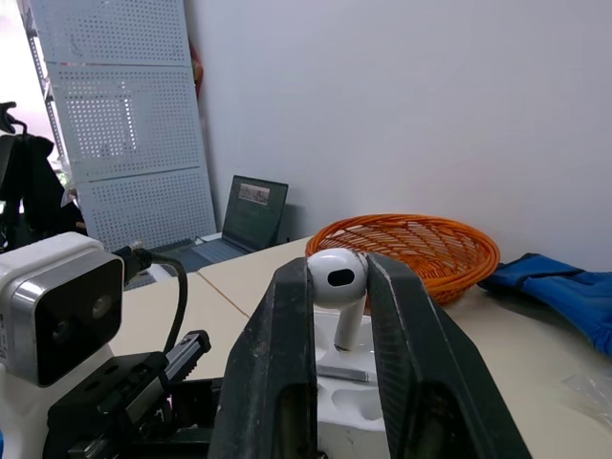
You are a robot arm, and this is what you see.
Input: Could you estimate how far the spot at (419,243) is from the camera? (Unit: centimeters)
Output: 68.6 centimeters
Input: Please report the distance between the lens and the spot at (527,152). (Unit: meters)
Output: 0.576 meters
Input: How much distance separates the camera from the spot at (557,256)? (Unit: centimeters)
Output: 56.3 centimeters
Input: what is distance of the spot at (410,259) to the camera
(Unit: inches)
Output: 26.1 inches
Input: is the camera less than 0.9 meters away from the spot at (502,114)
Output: Yes
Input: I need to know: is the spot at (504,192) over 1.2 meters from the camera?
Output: No
